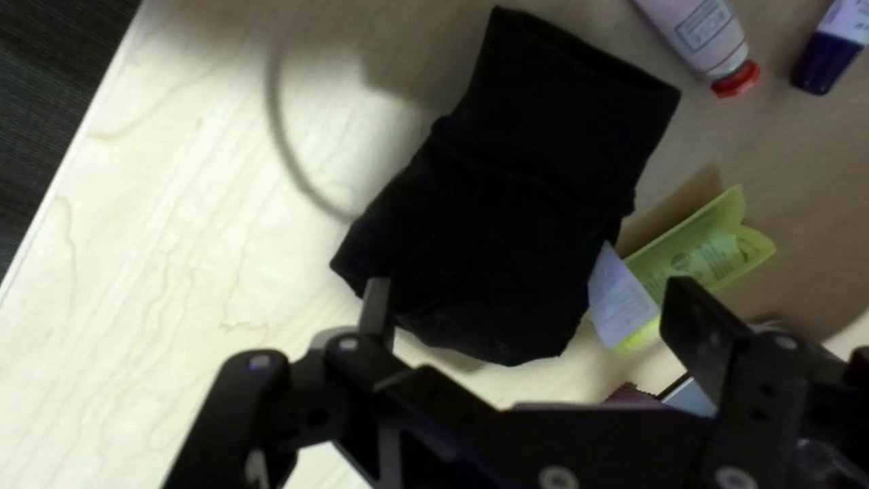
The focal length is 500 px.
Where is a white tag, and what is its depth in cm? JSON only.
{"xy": [619, 295], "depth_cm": 18.3}
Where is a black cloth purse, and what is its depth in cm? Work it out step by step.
Pixel: (509, 204)
Endpoints: (429, 344), (580, 41)
Span in pixels = √((580 - 429)² + (344 - 41)²) = 339 px
Real span ≈ 12.9 cm
Distance = focal length × real span / span in pixels = 500 × 12.9 / 339 = 19.0 cm
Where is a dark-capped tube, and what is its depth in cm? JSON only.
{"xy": [839, 40], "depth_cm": 18.5}
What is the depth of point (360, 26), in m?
0.171
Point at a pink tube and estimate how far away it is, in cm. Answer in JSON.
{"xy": [700, 34], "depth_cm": 17.6}
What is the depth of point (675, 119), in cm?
21.2
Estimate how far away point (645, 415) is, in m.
0.095
